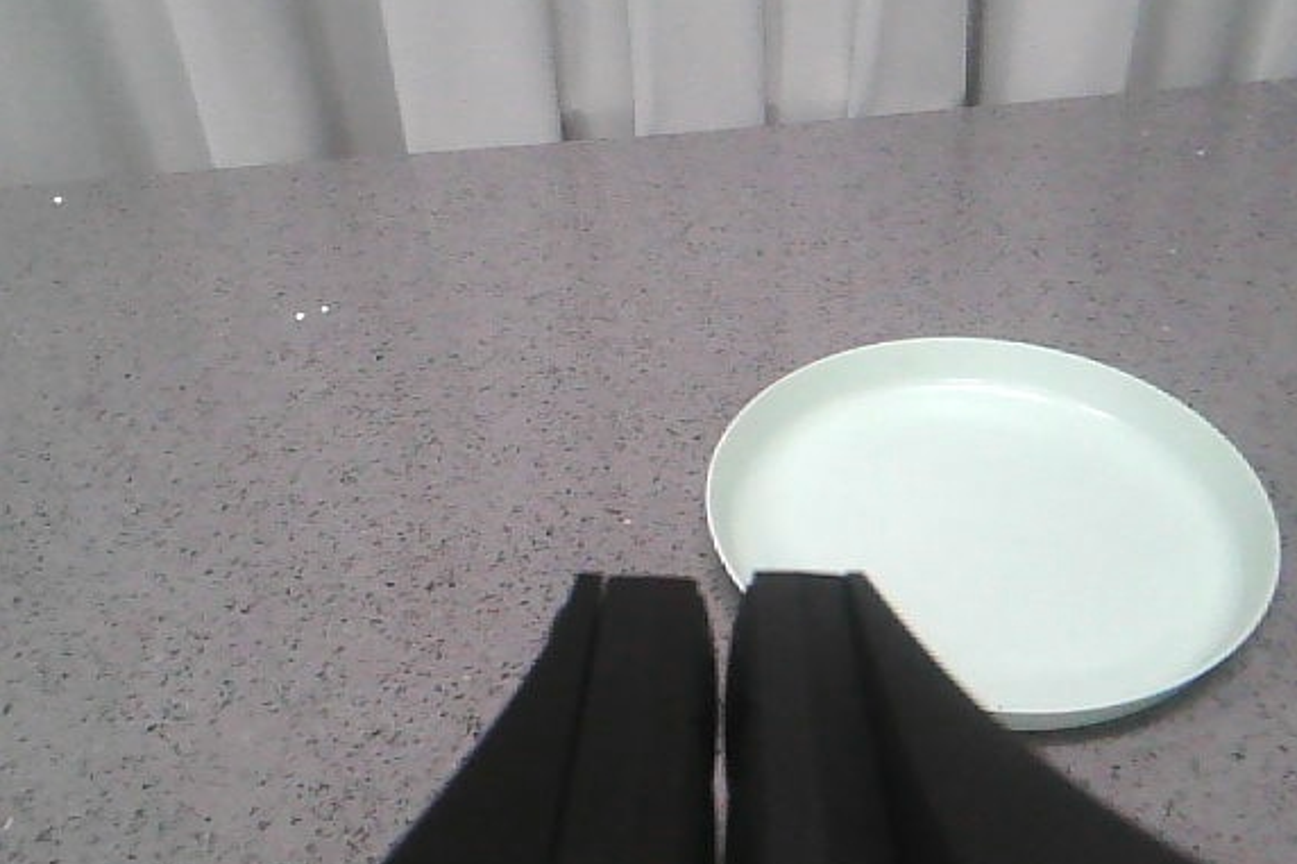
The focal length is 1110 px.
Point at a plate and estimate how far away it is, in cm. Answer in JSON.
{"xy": [1062, 529], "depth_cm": 38.2}
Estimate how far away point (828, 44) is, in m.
0.673
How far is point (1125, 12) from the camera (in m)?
0.679
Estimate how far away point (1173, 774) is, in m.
0.306
